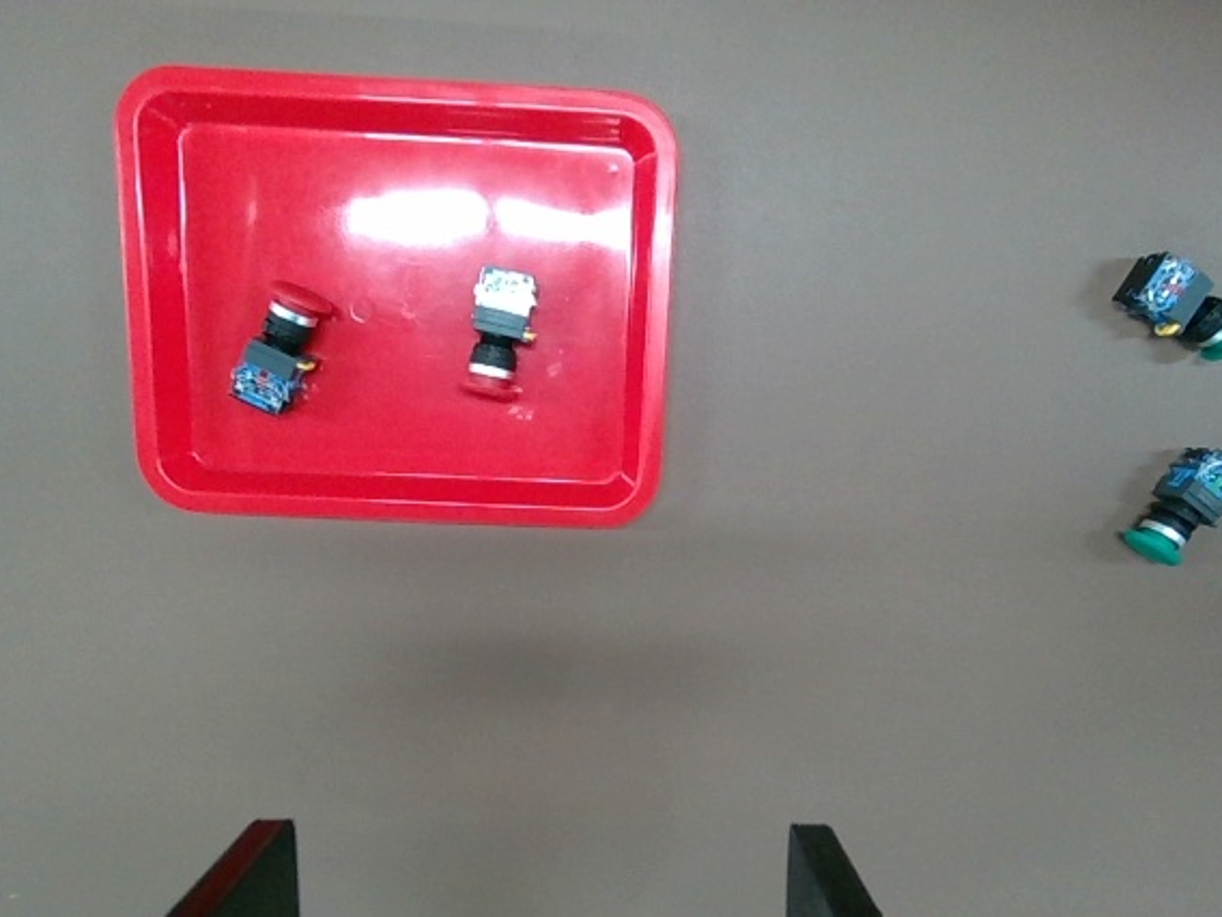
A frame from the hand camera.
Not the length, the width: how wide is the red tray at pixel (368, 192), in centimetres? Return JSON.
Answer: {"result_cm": 33.0}
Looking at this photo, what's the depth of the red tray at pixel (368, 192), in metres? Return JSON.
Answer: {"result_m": 0.523}
